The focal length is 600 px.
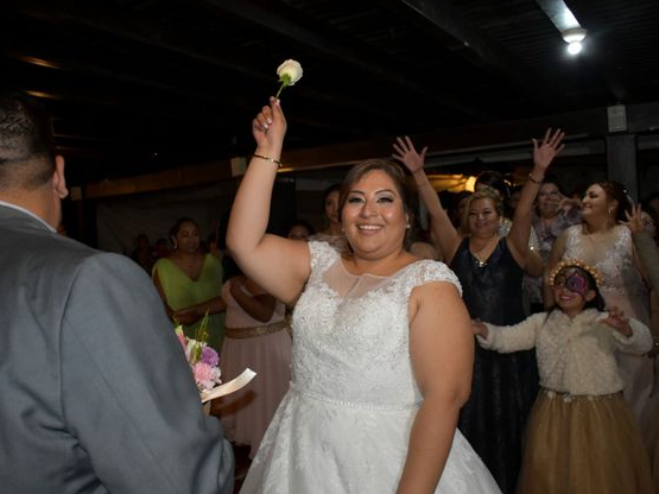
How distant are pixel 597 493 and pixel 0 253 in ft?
9.49

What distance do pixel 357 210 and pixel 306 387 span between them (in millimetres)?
613

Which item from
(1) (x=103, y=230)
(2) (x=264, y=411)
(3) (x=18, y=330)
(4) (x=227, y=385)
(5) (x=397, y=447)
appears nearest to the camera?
(3) (x=18, y=330)

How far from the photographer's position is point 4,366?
3.15 ft

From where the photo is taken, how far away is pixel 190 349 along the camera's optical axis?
1.73 m

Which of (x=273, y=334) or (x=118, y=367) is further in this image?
(x=273, y=334)

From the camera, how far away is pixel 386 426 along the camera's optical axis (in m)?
1.85

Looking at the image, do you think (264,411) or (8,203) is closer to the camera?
(8,203)

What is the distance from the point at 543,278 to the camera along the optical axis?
4153 mm

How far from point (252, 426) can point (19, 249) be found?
3.66m

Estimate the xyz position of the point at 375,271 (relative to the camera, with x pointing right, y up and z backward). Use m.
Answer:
(0.16, -0.08, -2.02)

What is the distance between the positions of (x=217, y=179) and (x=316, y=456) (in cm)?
753

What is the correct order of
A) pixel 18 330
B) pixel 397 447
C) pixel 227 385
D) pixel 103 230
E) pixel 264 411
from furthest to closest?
1. pixel 103 230
2. pixel 264 411
3. pixel 397 447
4. pixel 227 385
5. pixel 18 330

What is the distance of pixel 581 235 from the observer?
14.1 ft

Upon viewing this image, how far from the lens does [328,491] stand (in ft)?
5.94

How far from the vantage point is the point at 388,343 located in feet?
6.01

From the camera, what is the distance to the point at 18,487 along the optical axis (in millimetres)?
972

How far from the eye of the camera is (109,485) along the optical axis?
1019 mm

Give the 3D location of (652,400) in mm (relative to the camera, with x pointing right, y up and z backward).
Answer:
(1892, -901, -3572)

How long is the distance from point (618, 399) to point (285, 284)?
2.01 m

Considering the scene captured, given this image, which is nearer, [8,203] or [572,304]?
[8,203]

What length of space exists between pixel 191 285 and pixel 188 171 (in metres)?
5.21

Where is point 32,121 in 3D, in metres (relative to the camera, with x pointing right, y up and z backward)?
(-0.57, 0.24, -1.12)
